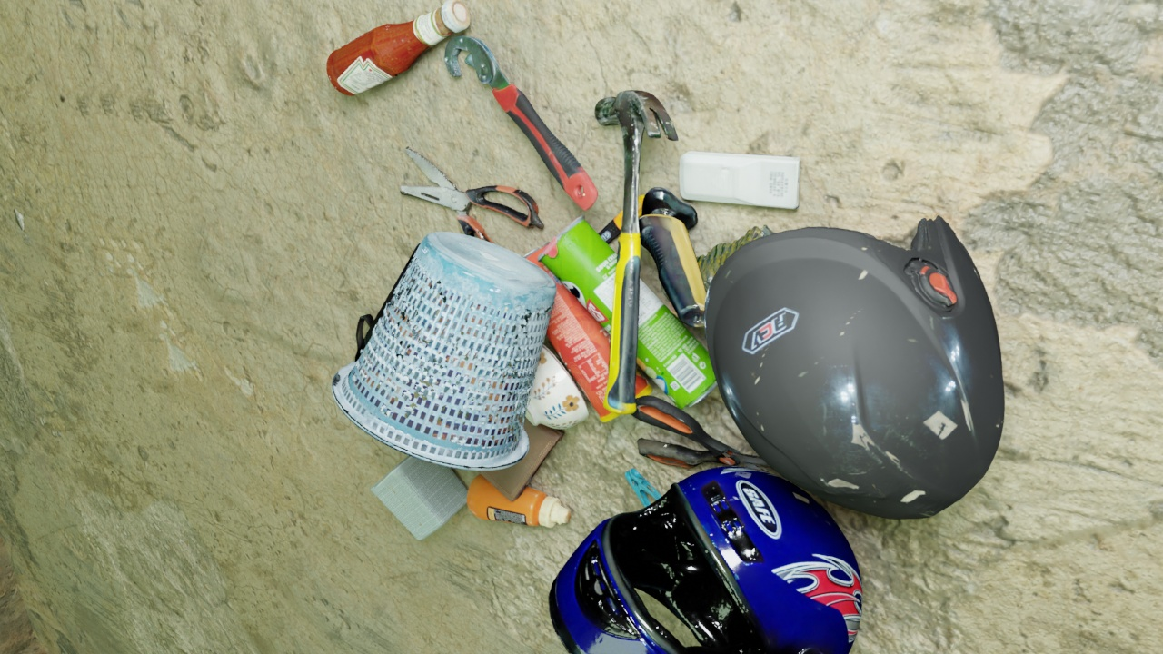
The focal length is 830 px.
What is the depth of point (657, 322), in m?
0.882
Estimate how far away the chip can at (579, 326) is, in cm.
97.9
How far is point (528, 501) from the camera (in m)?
1.132
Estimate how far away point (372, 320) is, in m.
1.103
